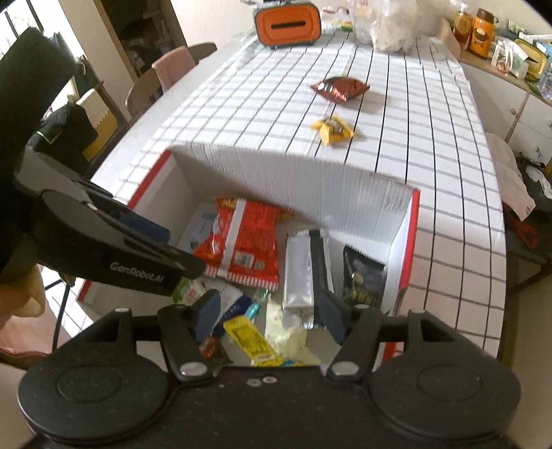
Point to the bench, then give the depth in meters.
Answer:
(431,145), 0.350 meters

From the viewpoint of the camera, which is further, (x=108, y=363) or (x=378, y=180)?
(x=378, y=180)

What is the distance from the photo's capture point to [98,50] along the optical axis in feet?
4.286

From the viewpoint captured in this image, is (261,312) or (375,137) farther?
(375,137)

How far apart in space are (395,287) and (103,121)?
7.050 feet

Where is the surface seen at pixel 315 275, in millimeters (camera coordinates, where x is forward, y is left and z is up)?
(237, -42, -38)

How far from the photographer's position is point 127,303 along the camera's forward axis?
259 mm

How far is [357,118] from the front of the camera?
15.99 inches

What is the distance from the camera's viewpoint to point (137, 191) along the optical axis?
10.04 inches

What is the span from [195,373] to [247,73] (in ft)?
2.202

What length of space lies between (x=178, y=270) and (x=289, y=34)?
2.457 feet

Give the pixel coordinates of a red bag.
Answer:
(340, 89)

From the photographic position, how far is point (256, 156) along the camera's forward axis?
250 millimetres

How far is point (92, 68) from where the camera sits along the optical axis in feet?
4.402

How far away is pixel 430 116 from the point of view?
387 millimetres

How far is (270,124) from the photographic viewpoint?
1.416 feet

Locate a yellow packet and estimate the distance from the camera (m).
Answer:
(333,130), 0.371 m

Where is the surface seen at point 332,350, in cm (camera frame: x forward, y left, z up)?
(23.7, -6.3, -11.7)

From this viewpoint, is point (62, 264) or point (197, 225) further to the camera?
point (197, 225)

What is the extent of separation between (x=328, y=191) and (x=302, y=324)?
0.132 meters

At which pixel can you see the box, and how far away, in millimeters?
(293, 179), 258 millimeters
